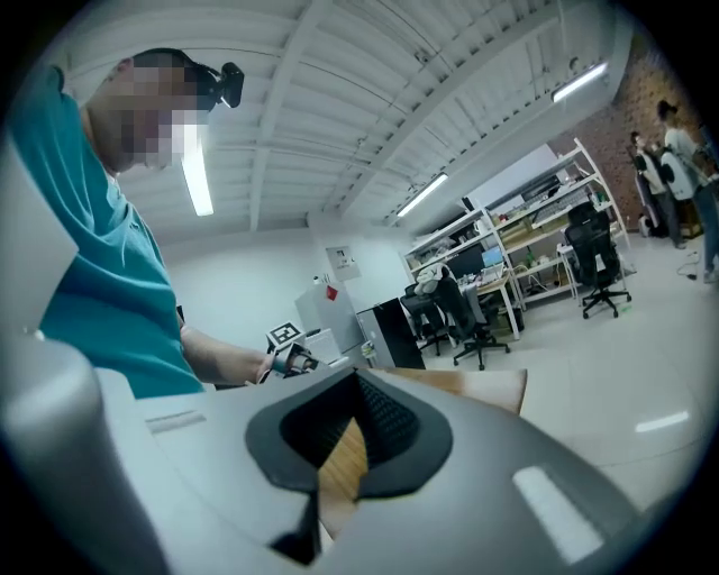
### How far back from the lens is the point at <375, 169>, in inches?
It's about 103.7 inches away.

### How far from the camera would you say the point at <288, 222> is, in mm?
That's 3222 millimeters.

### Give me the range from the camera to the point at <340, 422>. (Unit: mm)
Estimated at 84 millimeters.

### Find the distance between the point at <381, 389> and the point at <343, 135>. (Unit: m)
Just about 2.977 meters.

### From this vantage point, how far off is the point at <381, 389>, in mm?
Roughly 77 millimeters.

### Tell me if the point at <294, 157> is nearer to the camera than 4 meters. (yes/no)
Yes.

